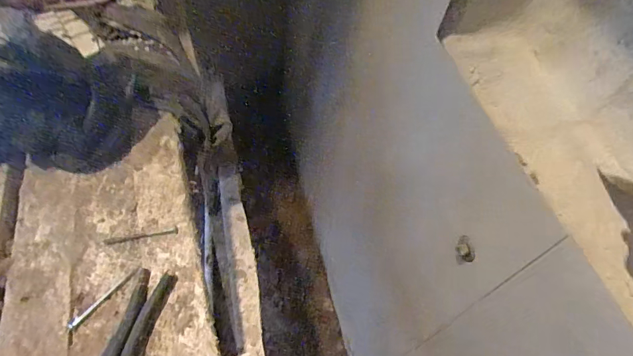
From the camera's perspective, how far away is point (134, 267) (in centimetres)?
40.6

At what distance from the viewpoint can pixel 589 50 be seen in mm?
503

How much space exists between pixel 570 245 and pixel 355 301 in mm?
973

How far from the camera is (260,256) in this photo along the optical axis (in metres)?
1.359

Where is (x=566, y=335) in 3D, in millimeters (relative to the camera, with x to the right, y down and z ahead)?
(270, 169, 431)

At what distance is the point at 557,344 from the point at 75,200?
56.3cm

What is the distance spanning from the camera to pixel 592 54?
1.640ft

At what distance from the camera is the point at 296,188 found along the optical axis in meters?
1.479

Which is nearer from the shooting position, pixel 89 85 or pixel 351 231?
pixel 89 85

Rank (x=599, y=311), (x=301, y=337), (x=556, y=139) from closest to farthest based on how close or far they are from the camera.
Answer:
1. (x=599, y=311)
2. (x=556, y=139)
3. (x=301, y=337)

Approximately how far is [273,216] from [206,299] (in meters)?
1.033

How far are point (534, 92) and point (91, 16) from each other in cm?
64.5

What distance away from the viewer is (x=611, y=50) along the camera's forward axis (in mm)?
477

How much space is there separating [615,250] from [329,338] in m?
1.073

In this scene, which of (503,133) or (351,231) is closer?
(503,133)

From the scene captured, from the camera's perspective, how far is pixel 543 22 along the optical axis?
56.5cm

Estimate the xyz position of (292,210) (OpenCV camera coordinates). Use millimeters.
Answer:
(-89, 120, 1461)

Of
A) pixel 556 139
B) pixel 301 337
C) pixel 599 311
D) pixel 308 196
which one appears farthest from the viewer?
pixel 308 196

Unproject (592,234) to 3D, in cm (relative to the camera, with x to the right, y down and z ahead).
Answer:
(28.4, 5.8, 41.2)

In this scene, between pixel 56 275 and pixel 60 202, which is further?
pixel 60 202

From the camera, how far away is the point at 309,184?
1.475m

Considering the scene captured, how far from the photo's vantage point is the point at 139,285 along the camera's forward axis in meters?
0.392

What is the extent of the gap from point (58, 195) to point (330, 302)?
43.00 inches
